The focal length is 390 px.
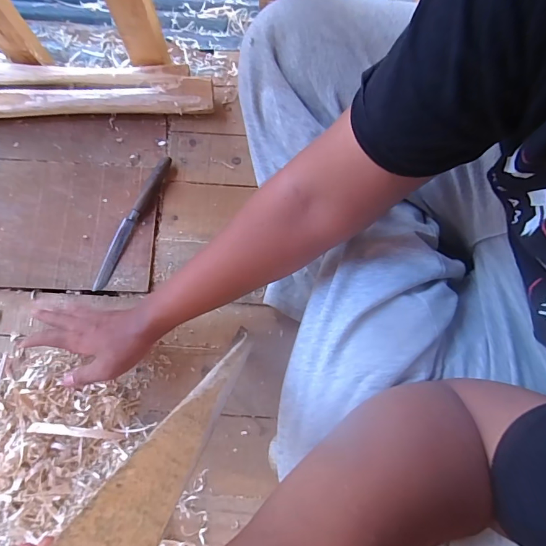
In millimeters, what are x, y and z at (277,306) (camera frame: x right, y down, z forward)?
(6, 44, 530)

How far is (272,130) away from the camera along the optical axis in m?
0.439

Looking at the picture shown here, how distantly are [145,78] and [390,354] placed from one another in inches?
20.76

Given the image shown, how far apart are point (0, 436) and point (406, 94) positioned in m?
0.576

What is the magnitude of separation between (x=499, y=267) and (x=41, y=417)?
0.554 metres

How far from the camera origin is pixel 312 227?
0.358 meters

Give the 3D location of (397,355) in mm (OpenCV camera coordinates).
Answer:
(106, 70, 339)

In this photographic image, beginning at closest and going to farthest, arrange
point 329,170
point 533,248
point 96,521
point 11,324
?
point 96,521
point 533,248
point 329,170
point 11,324

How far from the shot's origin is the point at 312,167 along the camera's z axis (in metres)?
0.335

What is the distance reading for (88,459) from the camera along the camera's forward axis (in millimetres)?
494

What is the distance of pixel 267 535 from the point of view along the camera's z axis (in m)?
0.170

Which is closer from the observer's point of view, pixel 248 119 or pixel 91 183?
pixel 248 119

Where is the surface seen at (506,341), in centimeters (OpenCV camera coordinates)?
(21.1, 6.2, 36.6)

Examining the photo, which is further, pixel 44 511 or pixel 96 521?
pixel 44 511

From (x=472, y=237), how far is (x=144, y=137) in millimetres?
473

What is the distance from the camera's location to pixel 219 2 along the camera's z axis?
1.270 meters

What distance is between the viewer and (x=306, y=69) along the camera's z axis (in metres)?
0.414

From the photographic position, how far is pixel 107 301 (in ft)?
1.782

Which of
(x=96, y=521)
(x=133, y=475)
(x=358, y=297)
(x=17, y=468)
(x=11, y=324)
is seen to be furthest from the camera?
(x=11, y=324)

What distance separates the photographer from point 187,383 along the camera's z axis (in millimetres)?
529

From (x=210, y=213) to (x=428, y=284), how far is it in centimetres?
31.9

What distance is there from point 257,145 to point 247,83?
71mm

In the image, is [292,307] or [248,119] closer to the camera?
[248,119]
